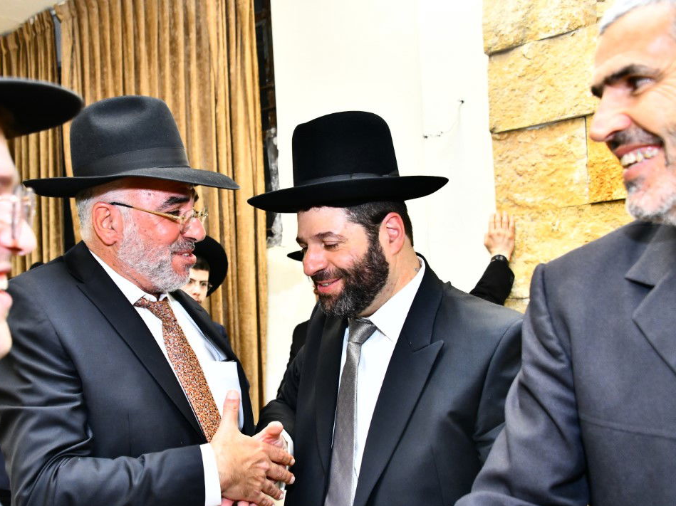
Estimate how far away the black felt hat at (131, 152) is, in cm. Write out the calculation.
Opposite edges: (26, 186), (228, 176)
Actual size ~ 33.3 cm
Size in pixels = sqrt((228 - 26)**2 + (186 - 176)**2) = 202 px
Focal length ~ 770 px
Distance = focal length * actual size / size in pixels = 770 * 33.3 / 202 = 126.9 cm
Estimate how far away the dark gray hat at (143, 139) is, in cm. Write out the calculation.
Opposite edges: (25, 185), (225, 175)
Actual size ~ 33.1 cm
Size in pixels = sqrt((225 - 25)**2 + (185 - 175)**2) = 200 px
Distance = focal length * actual size / size in pixels = 770 * 33.1 / 200 = 127.4 cm
